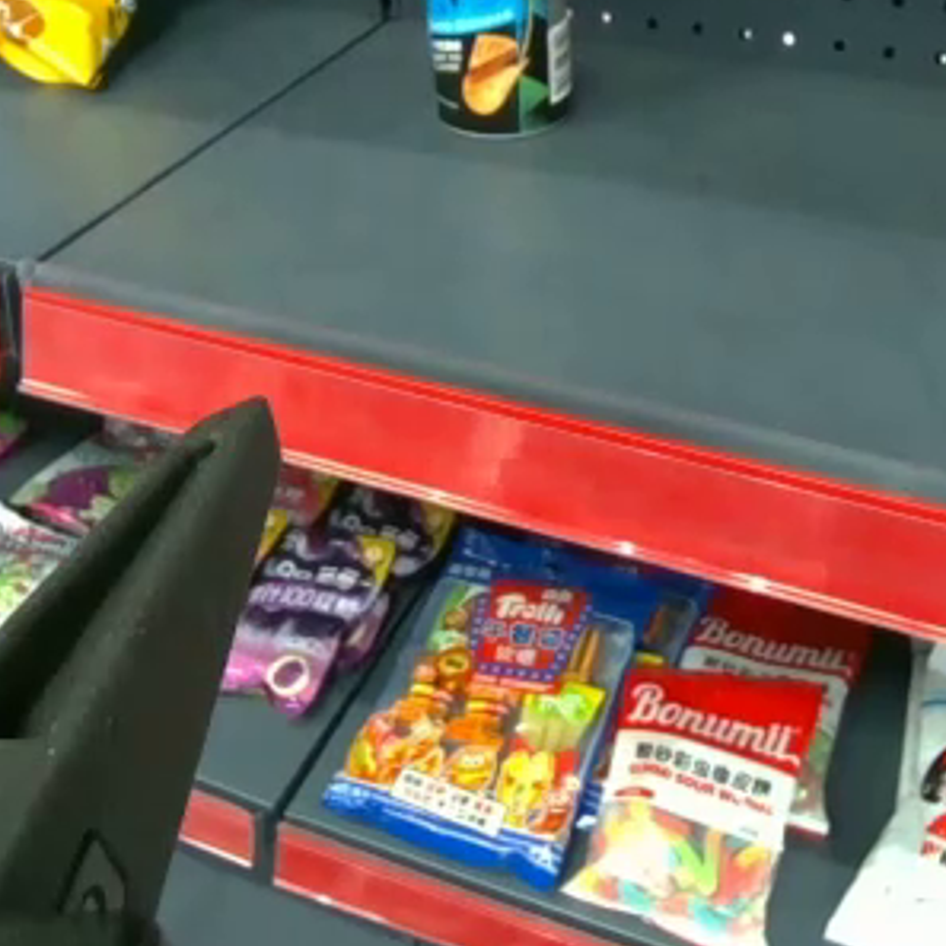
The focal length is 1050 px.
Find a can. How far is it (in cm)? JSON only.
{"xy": [492, 7], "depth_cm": 42.7}
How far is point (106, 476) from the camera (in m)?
0.90
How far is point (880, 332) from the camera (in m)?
0.35
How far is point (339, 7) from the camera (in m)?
0.60
